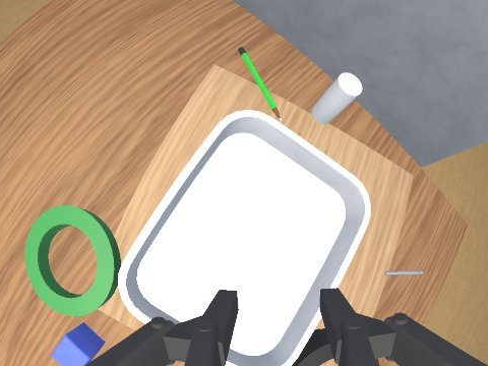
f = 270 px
the driver bit left or right of hand: right
the pencil vertical misalignment, end effector frame (cm; count down as positive): -15.2
finger alignment to the block (cm; use signs: + is left and down): 18.7, 11.2
the roll of tape @ x=43, y=269 vertical misalignment, end effector frame (cm; positive means down): 5.5
wrist image vertical delta from the gripper axis to the cylinder (cm; use signs: + is down): -12.2
